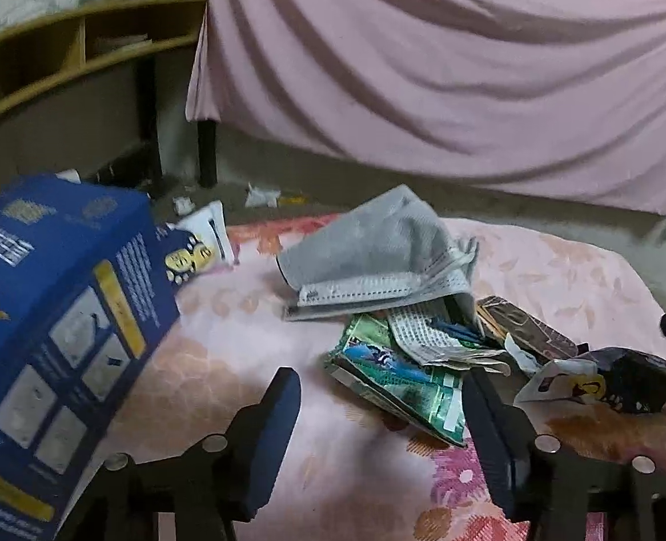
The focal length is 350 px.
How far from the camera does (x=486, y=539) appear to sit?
0.10 m

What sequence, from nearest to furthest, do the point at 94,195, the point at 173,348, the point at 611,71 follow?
the point at 94,195 → the point at 173,348 → the point at 611,71

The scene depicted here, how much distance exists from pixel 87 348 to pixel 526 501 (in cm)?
14.4

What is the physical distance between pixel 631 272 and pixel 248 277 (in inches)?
14.19

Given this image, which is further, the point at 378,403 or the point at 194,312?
the point at 194,312

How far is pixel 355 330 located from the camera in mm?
181

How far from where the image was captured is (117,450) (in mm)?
116

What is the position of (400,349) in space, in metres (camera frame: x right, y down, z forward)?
(0.034, 0.041, 0.174)

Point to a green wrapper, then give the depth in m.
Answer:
(405, 387), 0.145 m

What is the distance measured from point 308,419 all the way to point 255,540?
0.06 m

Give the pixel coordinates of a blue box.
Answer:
[33,347]

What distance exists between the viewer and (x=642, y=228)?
919 mm

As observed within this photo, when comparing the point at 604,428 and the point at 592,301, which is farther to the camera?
the point at 592,301

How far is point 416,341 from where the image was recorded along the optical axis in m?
0.18

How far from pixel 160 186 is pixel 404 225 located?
1337mm

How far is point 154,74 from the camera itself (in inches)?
40.73

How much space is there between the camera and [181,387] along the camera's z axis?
144mm

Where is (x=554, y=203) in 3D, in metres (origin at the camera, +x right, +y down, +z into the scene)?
(0.738, -0.239, 1.000)

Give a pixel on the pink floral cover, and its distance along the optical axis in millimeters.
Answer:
(376, 518), 109 millimeters

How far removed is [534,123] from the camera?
0.81m

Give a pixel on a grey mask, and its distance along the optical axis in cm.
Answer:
(376, 255), 17.4 cm
